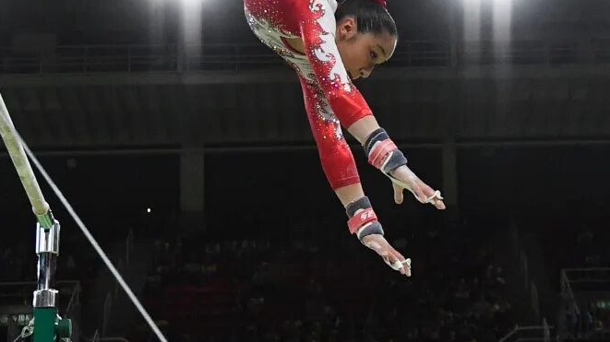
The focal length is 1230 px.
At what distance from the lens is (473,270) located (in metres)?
16.2

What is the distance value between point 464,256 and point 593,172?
3.45 m

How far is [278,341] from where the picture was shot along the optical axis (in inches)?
558

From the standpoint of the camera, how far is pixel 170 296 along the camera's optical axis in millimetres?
16214

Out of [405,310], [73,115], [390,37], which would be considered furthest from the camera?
[73,115]

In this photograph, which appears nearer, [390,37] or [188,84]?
[390,37]

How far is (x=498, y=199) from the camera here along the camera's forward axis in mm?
18938

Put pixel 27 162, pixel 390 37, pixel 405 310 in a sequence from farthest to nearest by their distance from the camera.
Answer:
1. pixel 405 310
2. pixel 27 162
3. pixel 390 37

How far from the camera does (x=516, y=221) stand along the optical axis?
18.6m

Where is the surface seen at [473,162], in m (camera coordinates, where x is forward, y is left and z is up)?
(18.98, -2.62, 0.13)

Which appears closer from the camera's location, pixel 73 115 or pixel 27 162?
pixel 27 162

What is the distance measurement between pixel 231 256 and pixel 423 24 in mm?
4387

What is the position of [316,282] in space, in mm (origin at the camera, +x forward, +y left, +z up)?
(16052, -146, -1450)

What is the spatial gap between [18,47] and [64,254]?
3.07 meters

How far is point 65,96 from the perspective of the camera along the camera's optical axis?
56.7 ft

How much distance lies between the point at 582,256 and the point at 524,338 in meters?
3.68

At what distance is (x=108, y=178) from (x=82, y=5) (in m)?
2.96

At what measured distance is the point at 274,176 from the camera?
1906 cm

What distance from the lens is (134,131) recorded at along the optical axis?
1839 cm

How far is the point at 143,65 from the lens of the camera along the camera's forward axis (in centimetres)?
1755

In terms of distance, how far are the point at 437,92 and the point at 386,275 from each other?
283 centimetres

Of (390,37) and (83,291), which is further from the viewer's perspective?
(83,291)

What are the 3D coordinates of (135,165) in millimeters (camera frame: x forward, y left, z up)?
(19212, 2636, 89)
